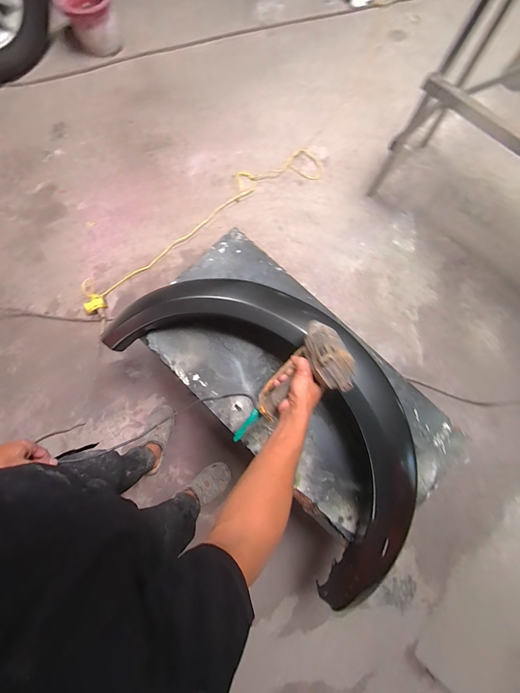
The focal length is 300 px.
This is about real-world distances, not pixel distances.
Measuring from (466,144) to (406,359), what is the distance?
44.86 inches

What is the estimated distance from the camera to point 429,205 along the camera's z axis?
144.7 centimetres

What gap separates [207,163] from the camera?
1.50 meters

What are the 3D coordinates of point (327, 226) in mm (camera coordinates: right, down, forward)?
(323, -570, 1435)

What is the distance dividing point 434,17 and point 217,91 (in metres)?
1.33

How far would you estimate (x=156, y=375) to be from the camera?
1296 millimetres

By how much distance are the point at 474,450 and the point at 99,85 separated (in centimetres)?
249.2

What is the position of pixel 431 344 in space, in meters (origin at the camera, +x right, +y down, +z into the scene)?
(0.761, -0.010, 1.336)

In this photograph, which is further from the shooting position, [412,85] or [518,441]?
[412,85]

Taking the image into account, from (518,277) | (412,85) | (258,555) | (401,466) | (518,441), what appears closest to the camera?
(258,555)

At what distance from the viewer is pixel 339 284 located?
55.42 inches

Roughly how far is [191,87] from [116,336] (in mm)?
1479

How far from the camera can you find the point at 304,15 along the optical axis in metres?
1.72

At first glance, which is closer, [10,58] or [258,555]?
[258,555]

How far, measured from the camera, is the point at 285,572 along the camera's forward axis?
3.846 ft

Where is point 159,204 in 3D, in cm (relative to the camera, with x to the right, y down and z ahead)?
(-48.4, -69.0, 146.0)

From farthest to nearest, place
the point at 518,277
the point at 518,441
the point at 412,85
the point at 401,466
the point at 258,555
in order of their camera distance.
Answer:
the point at 412,85, the point at 518,277, the point at 518,441, the point at 401,466, the point at 258,555

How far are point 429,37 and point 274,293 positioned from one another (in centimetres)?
193.1

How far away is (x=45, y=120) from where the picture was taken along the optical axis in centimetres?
150.9

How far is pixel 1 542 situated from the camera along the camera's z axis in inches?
9.21

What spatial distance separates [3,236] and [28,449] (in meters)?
1.30

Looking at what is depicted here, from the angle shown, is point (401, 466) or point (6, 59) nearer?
point (401, 466)

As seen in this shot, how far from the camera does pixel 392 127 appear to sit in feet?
5.16
